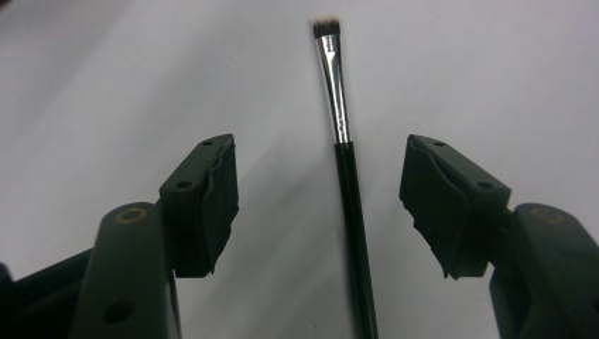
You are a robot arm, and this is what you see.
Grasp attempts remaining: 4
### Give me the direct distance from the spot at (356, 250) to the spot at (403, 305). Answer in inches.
1.3

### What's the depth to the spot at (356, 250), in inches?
4.8

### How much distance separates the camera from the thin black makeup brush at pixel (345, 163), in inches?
4.7

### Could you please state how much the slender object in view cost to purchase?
The purchase price of that object cannot be determined from the photo.

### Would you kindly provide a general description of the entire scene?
A thin brush with a black handle, a shiny silver metal section and short dark bristles lies on a plain, pale surface. The two dark jaws of a gripper are open on either side of it.

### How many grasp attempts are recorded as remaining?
There are 4 grasp attempts remaining.

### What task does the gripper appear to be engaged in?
The gripper appears to be positioned to grasp the brush lying between its open jaws.

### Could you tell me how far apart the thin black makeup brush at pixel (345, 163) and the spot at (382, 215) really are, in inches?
1.0

